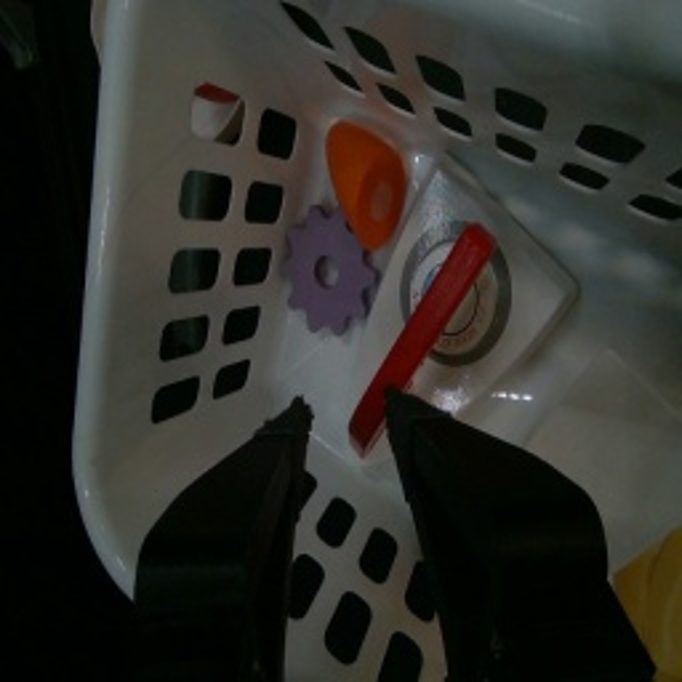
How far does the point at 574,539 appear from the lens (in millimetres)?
72

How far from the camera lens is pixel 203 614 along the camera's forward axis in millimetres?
69

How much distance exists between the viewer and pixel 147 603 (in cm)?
6.8

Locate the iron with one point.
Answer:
[435, 326]

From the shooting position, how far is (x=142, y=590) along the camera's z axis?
0.225 ft

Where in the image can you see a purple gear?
(326, 262)

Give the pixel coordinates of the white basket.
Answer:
(187, 294)
